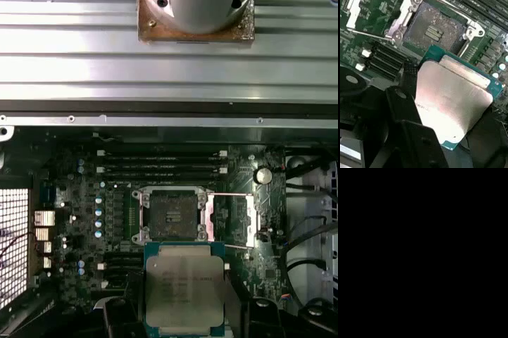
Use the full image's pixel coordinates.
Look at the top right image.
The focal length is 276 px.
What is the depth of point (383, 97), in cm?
10.9
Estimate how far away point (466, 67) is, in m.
0.139
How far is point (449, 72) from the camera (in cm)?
13.8
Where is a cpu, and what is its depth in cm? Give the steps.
Location: (452, 101)
Endpoints: (417, 73), (477, 119)
Size in the image = √((477 − 417)² + (119 − 73)²) = 76 px
Actual size ≈ 4.2 cm
Distance = focal length × actual size ÷ size in the image = 276 × 4.2 ÷ 76 = 15.3 cm
